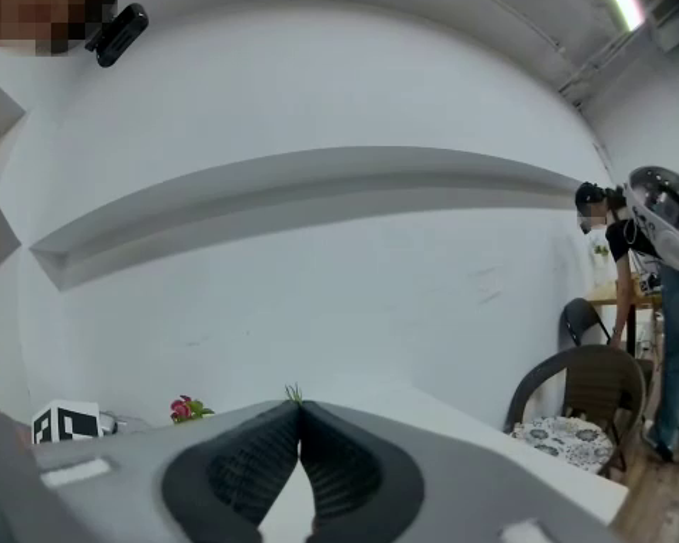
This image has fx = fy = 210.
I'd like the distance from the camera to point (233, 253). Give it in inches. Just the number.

23.5

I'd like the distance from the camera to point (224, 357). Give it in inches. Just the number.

20.8

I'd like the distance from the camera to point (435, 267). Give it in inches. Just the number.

29.8

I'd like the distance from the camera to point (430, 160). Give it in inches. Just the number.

28.9

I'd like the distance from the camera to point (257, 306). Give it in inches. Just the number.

22.9

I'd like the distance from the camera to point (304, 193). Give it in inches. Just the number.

27.2

